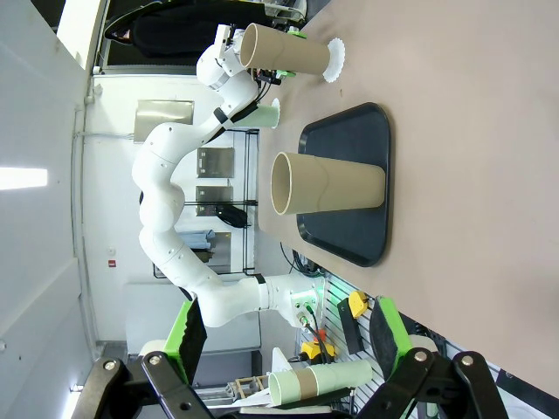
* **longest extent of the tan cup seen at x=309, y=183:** 16.8 cm
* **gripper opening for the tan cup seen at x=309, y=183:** 7.2 cm
